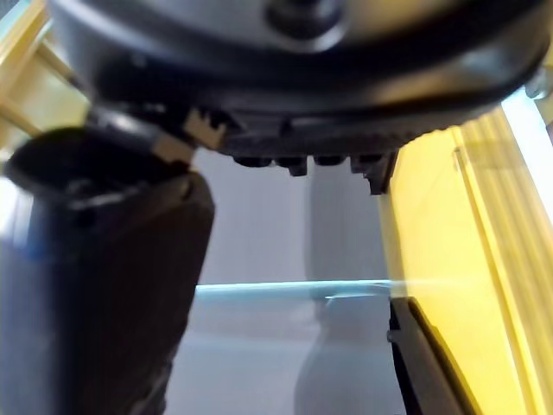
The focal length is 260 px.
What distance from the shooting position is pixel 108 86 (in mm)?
52

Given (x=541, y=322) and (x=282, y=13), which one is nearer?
(x=282, y=13)

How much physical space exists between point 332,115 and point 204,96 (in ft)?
0.089

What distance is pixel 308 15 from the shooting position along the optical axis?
44 mm

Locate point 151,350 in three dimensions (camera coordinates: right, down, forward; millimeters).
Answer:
(-32, 34, 65)

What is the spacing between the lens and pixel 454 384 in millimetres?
203

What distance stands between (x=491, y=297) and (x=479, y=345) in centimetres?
4.2

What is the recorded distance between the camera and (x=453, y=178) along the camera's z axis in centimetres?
21.0

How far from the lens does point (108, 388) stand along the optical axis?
0.185 ft

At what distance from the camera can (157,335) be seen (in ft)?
0.217

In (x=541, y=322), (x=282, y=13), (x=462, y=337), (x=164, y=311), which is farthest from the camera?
(x=462, y=337)

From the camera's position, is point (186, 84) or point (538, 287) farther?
point (538, 287)

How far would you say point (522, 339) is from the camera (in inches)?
5.86

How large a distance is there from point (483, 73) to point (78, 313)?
3.40 inches

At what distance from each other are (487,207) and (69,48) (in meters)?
0.223

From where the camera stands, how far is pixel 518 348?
0.486 ft

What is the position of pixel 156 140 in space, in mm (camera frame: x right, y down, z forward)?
(-27, -15, 56)

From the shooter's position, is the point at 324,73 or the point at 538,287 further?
the point at 538,287

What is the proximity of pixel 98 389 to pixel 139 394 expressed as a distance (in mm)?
17

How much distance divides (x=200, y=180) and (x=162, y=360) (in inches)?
1.92

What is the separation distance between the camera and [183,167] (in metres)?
0.061

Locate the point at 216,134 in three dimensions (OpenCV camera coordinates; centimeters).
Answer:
(-1.6, -1.9, 6.3)

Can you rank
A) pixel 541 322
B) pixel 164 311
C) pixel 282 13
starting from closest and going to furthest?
pixel 282 13 → pixel 164 311 → pixel 541 322
